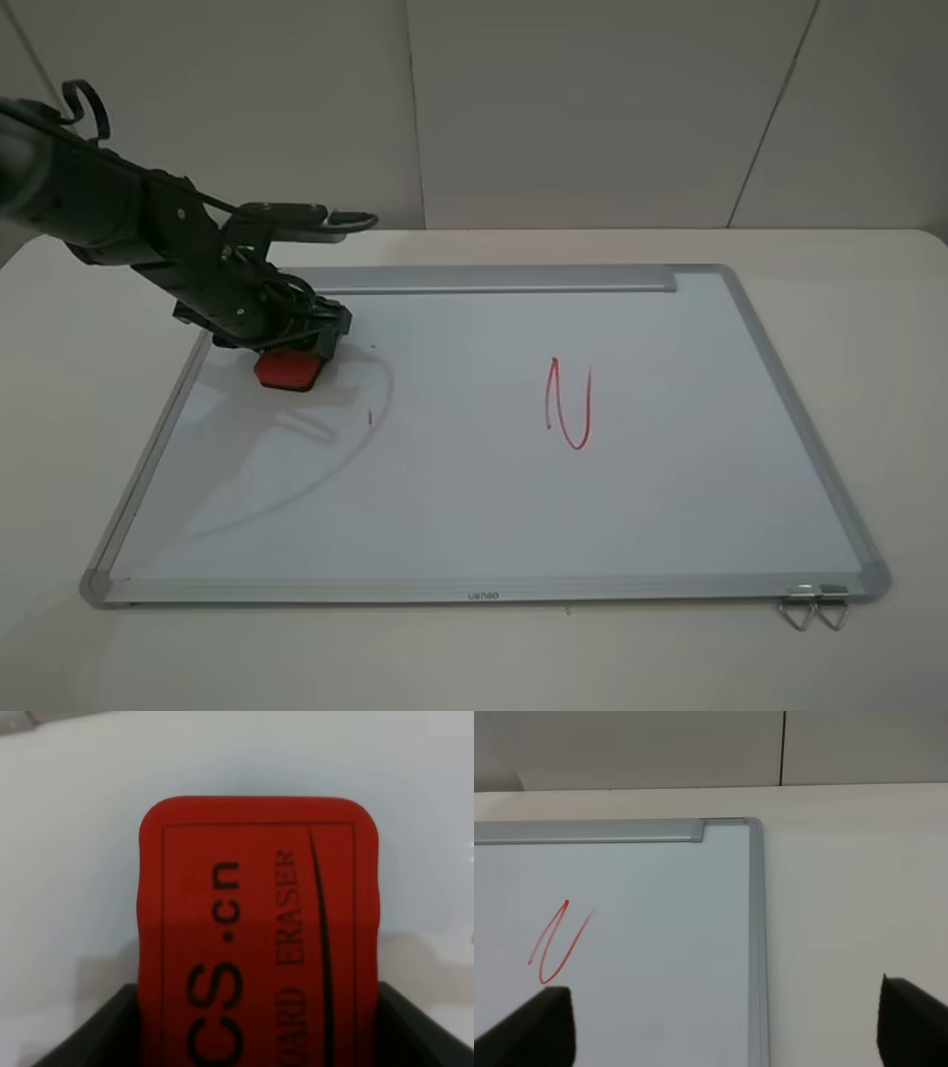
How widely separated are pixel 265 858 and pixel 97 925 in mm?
58

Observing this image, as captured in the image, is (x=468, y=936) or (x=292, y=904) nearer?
(x=292, y=904)

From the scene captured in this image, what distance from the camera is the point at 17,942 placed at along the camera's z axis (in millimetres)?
124

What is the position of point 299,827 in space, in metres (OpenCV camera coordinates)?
(0.013, -0.012, 0.093)

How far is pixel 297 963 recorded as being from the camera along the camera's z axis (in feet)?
0.30

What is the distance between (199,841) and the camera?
92 mm

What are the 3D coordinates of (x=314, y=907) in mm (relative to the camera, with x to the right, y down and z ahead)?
(16, 4, 93)

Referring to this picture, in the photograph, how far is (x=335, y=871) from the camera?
0.306ft

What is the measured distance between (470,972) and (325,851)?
0.07 metres

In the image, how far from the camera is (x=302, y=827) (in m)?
0.09

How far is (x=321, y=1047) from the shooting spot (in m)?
0.09

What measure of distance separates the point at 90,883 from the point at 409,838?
9.1 cm

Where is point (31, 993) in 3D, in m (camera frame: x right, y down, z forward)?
(-0.056, 0.029, 0.124)

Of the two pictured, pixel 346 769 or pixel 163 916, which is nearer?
pixel 163 916

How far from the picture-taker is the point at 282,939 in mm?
93

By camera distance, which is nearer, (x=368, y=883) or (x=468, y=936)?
(x=368, y=883)

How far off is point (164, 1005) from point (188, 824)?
3.7 cm

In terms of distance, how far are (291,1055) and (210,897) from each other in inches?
1.45

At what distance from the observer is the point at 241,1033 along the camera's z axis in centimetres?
9.3

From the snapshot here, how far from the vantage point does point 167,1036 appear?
0.305ft

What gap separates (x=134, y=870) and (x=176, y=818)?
0.128ft
